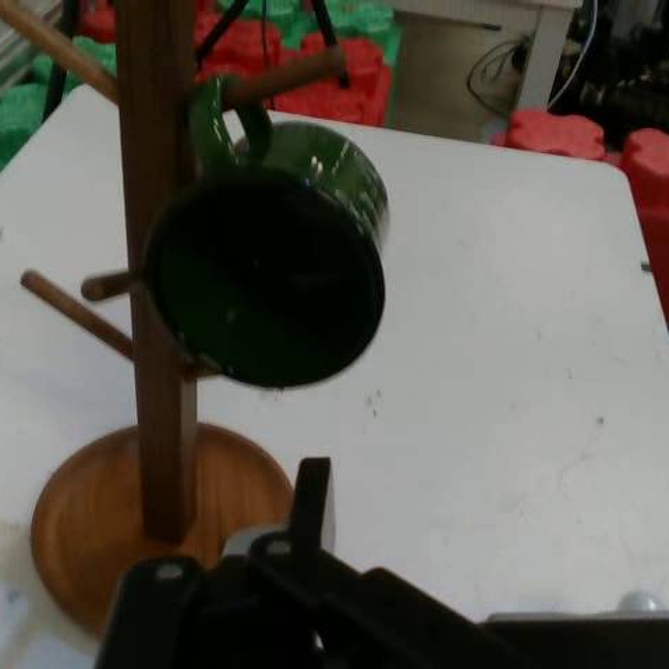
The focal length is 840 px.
narrower than 4.2 centimeters, the green mug? (Y/N)

N

